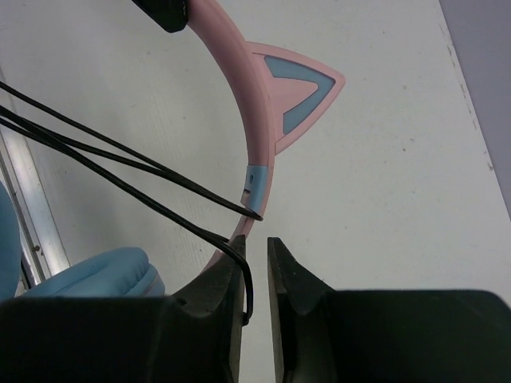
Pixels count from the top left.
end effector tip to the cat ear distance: 7.8 cm.
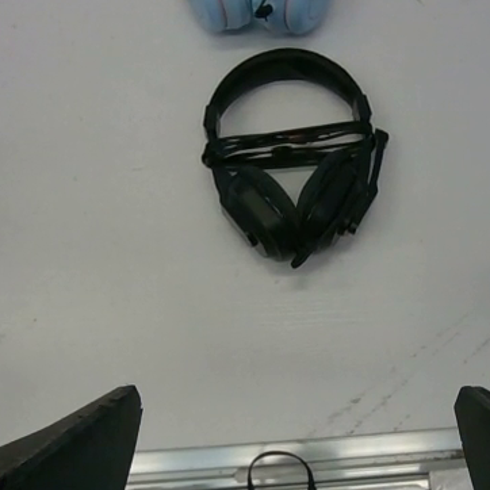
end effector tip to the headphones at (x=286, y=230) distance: 31.1 cm.
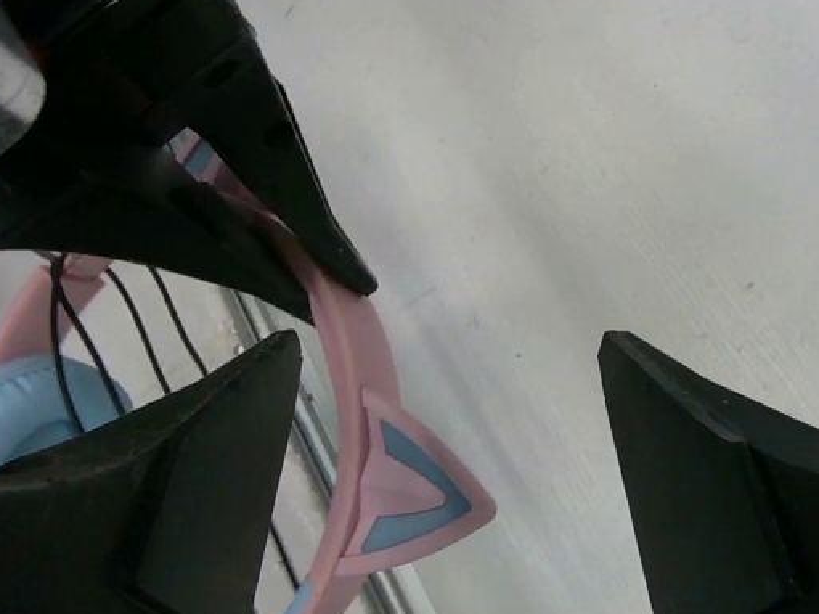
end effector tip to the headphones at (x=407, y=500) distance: 5.8 cm.
